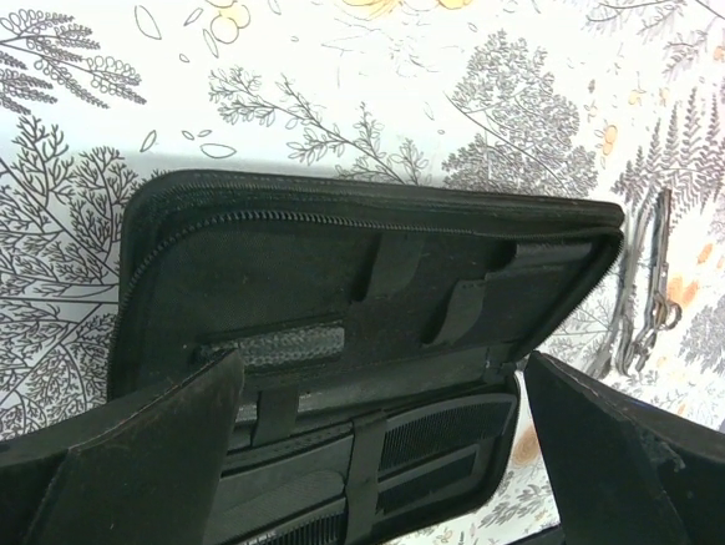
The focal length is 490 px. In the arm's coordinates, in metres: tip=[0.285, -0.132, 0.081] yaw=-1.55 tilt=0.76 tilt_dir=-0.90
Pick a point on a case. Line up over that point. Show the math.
Case: pixel (380, 308)
Where the gripper would land: (320, 315)
Offset right in the picture ≈ 0.026 m
Offset up in the picture ≈ -0.005 m
Picture right, in the arm's axes = (cos(yaw), sin(yaw)) = (cos(-1.55), sin(-1.55)) = (0.021, -1.000)
Picture up, in the arm's axes = (-sin(yaw), cos(yaw)) = (1.000, 0.021)
Move = offset right · picture right + offset up · picture up = 0.026 · (0.021, -1.000) + (-0.005) · (1.000, 0.021) = (-0.004, -0.026) m
Target = tip + move = (0.285, -0.132) + (-0.004, -0.026) = (0.281, -0.158) m
Length of the move = √((-0.004)² + (-0.026)²) = 0.026 m
Lined up to begin with (within 0.02 m)? 0.026 ≥ 0.02, so no
